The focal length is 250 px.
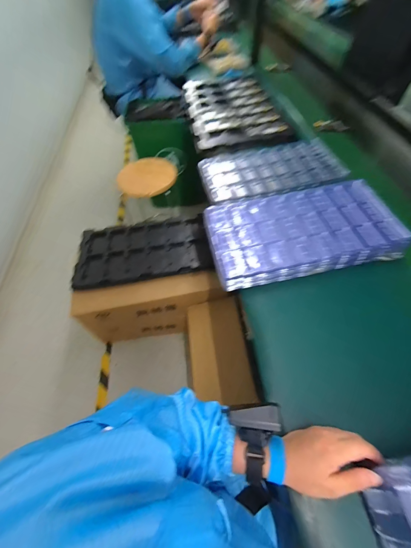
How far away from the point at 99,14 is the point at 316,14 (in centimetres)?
176.0

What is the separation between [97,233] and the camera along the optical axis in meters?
1.113

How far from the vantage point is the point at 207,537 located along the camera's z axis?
0.631 feet

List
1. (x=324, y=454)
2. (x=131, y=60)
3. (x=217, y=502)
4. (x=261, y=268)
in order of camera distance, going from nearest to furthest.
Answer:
1. (x=217, y=502)
2. (x=324, y=454)
3. (x=261, y=268)
4. (x=131, y=60)

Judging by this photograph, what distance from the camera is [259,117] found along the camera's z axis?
91.7cm

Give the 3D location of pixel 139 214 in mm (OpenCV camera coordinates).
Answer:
(-442, -399, 1651)

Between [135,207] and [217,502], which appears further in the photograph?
[135,207]

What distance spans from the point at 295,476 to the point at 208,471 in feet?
0.360

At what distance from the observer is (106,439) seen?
7.26 inches

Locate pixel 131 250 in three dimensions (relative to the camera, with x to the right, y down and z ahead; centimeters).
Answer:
(-31.3, -10.1, 104.0)

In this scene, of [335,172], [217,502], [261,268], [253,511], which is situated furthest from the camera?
[335,172]

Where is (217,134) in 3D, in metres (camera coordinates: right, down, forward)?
(0.043, -0.496, 0.878)

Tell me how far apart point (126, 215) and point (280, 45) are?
5.422 ft

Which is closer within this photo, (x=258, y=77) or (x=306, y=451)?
(x=306, y=451)

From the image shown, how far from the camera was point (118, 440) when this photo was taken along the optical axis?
0.188 metres

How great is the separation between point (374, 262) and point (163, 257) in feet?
2.368

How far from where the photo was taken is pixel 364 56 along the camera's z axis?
0.956 m

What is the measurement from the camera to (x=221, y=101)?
41.49 inches

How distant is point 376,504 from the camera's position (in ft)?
0.971

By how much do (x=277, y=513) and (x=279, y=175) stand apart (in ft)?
2.492

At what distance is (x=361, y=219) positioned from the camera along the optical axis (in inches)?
21.56

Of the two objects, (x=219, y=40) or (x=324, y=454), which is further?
(x=219, y=40)

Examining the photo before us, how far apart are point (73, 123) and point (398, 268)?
2746 millimetres
